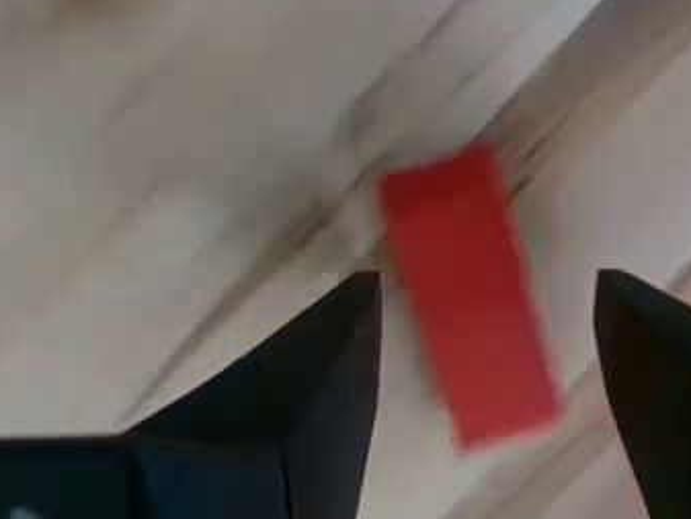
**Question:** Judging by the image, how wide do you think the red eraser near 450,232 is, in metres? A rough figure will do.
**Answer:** 0.02

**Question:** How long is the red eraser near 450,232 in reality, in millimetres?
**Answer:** 50

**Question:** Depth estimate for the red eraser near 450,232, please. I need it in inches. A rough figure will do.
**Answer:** 4

